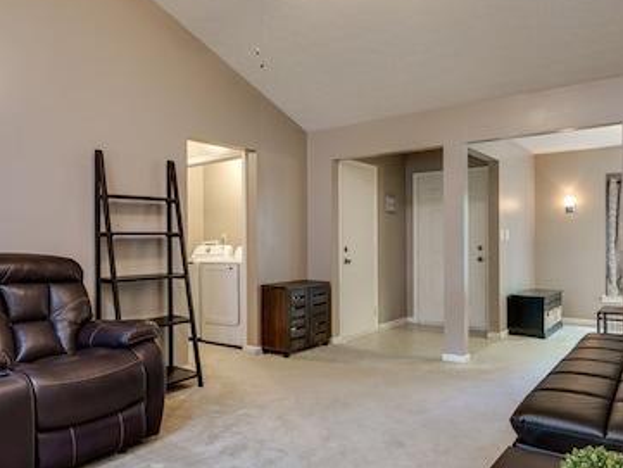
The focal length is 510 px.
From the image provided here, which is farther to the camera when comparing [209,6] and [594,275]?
[594,275]

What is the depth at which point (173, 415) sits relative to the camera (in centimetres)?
333

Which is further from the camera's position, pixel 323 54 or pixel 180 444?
pixel 323 54

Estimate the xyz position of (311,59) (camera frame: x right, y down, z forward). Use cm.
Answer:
(-2, -155, 453)

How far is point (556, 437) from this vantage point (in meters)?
1.98

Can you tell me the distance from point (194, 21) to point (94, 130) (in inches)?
52.3

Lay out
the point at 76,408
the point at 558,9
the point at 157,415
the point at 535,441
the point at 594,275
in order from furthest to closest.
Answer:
the point at 594,275
the point at 558,9
the point at 157,415
the point at 76,408
the point at 535,441

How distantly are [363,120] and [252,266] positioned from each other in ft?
6.30

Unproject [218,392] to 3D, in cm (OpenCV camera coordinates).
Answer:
(-72, 120, 381)

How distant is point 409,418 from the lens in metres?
3.30

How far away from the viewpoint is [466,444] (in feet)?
9.54

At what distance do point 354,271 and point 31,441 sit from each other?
4.19 metres

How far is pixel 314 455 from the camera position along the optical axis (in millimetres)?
2724

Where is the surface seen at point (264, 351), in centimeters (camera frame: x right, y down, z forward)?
(-49, 119, 517)

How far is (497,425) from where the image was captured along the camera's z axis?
126 inches

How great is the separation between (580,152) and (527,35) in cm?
361

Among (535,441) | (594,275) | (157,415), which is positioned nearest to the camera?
(535,441)

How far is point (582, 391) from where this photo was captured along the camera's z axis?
230 centimetres

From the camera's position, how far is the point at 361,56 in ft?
14.4

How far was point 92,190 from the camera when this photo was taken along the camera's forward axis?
3.65 meters

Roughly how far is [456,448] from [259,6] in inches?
133

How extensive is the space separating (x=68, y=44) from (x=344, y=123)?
9.56ft
